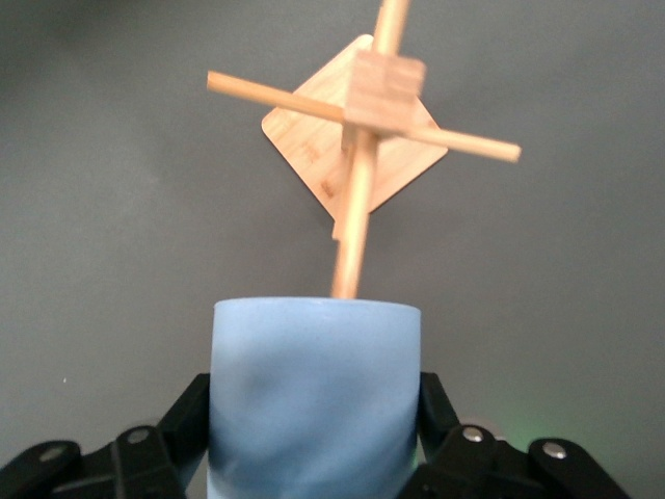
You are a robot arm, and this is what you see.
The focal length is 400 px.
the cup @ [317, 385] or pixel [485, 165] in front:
the cup @ [317, 385]
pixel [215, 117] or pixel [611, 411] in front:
pixel [215, 117]
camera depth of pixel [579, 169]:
48.3 cm
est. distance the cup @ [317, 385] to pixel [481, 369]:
48.1 cm
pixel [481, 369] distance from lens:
53.5 cm
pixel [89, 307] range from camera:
52.1 cm
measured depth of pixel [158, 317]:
52.4 cm
